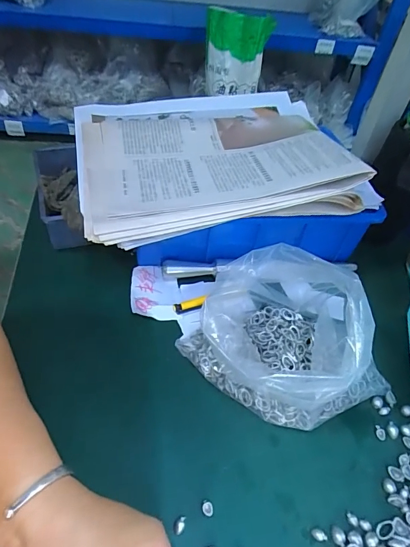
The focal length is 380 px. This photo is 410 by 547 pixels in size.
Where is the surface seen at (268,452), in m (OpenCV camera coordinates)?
(0.054, 0.154, 0.324)

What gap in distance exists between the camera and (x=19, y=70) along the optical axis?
6.874 feet

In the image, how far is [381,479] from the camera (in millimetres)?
315

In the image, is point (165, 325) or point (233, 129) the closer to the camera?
point (165, 325)

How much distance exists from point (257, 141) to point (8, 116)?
2.019 m

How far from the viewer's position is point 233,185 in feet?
1.244

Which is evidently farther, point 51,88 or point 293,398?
point 51,88

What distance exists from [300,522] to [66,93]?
2.176 meters

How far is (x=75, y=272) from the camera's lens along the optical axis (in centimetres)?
42.4

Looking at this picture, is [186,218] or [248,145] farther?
[248,145]

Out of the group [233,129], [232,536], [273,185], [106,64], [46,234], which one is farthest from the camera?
[106,64]

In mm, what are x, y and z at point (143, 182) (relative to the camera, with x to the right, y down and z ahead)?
(-64, -95, 393)

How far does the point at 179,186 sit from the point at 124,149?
0.093 meters

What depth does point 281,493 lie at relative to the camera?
0.991ft

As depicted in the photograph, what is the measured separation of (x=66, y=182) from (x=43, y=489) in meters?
0.323

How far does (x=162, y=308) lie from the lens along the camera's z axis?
1.325ft

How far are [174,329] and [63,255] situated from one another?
0.537 feet

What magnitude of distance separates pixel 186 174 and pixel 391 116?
0.836ft

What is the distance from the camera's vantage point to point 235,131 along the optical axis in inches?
18.12

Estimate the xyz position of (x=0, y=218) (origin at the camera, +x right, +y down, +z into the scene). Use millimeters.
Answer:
(-886, -237, 1632)

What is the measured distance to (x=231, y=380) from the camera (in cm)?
34.7

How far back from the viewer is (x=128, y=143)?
436mm

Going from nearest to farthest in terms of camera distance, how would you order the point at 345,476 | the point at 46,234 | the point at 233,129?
1. the point at 345,476
2. the point at 46,234
3. the point at 233,129
